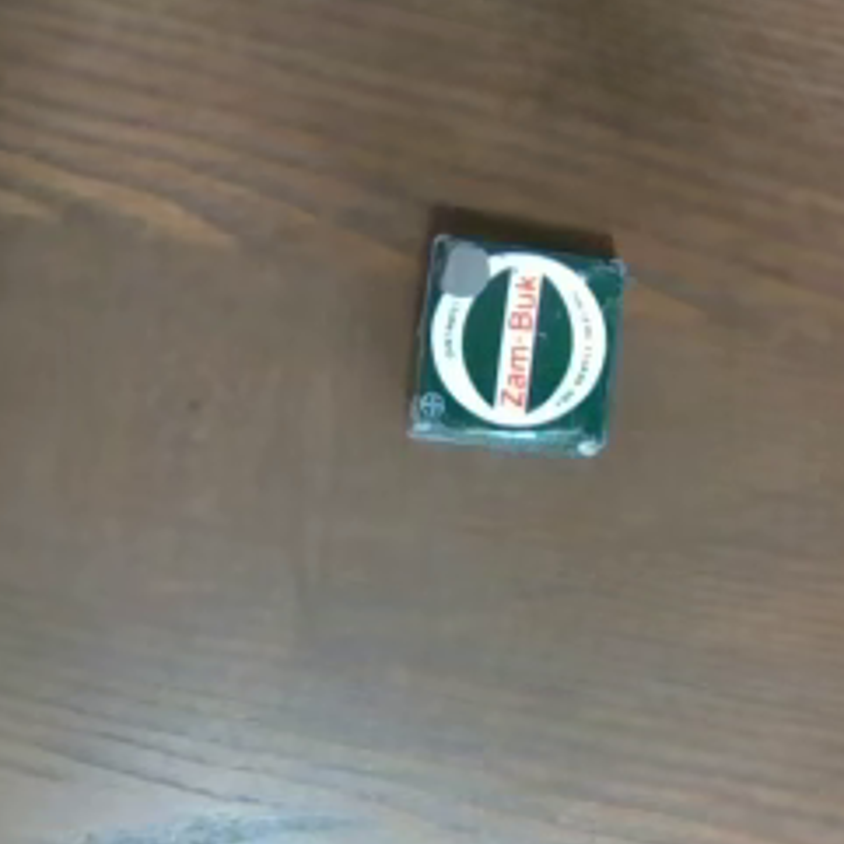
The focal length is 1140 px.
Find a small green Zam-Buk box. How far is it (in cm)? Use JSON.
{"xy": [527, 302], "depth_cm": 36.3}
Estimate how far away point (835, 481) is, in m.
0.394
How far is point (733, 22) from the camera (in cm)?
40.2
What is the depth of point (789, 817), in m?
0.384
